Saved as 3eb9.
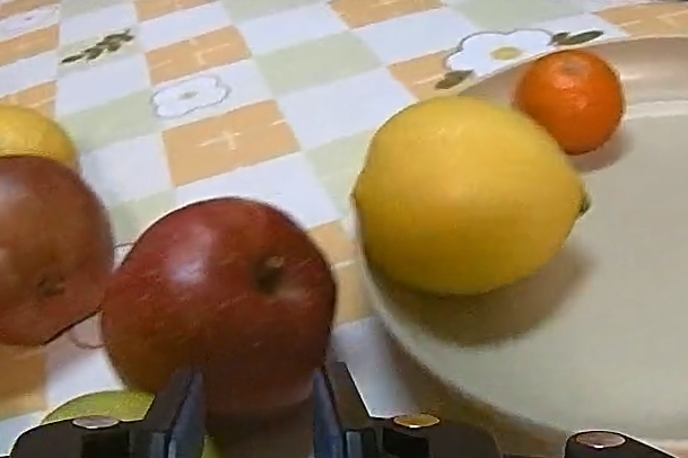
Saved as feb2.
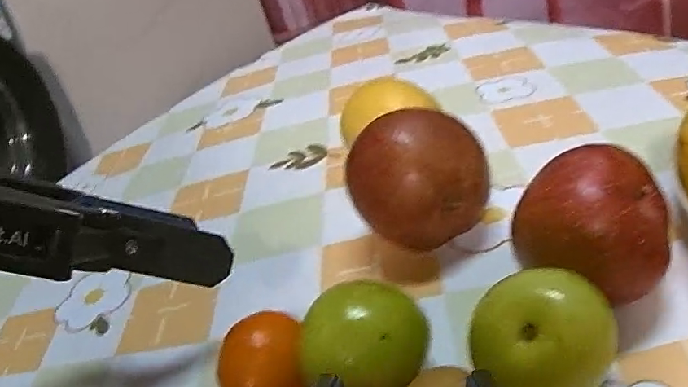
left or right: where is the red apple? right
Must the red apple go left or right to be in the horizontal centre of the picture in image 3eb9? right
